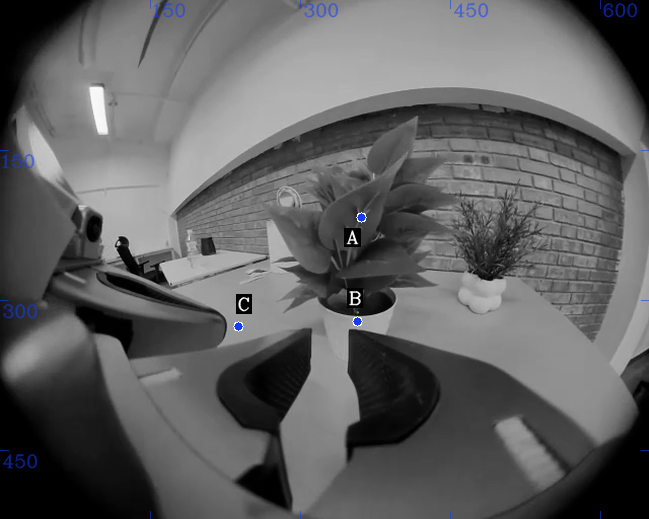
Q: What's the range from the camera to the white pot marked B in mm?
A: 158 millimeters
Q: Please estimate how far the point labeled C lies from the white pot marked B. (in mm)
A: 249 millimeters
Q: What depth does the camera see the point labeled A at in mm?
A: 121 millimeters
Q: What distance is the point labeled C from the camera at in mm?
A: 270 millimeters
